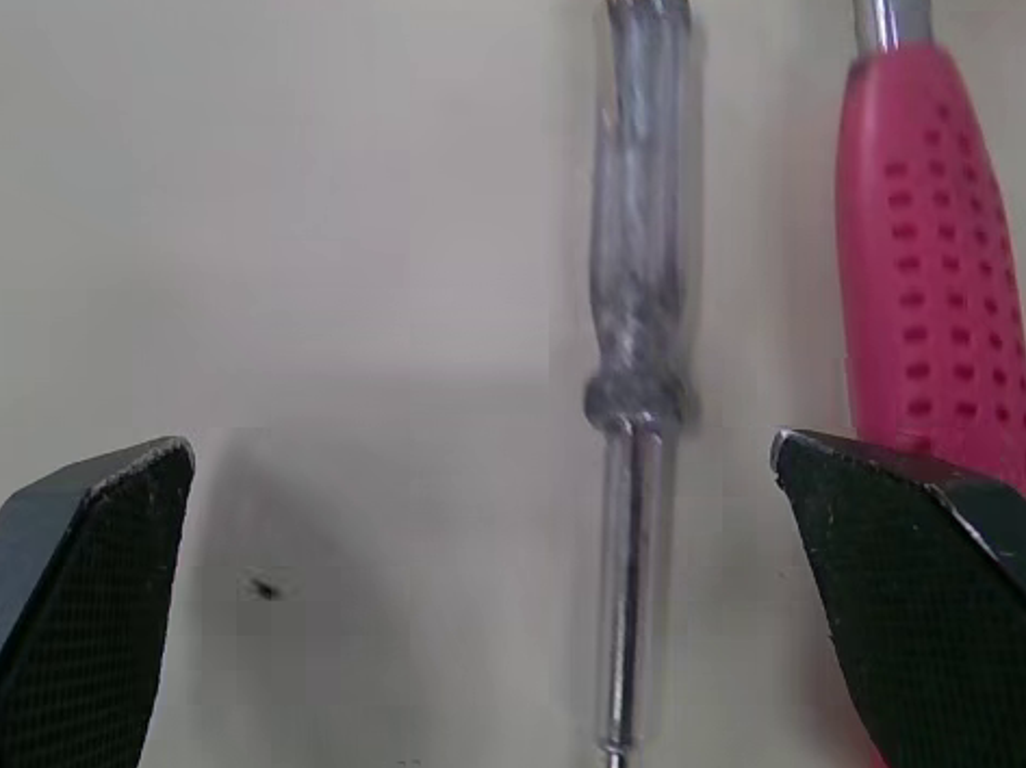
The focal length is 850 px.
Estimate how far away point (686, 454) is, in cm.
10.4
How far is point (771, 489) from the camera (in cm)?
10.3
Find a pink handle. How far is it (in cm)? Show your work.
Position in the image: (931, 306)
Opposite edges: (843, 289), (1013, 270)
Size in pixels = √((1013 - 843)² + (289 - 270)²) = 171 px
Real size ≈ 2.0 cm
Depth = focal length × real size / size in pixels = 850 × 2.0 / 171 = 9.9 cm
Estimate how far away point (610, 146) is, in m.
0.115
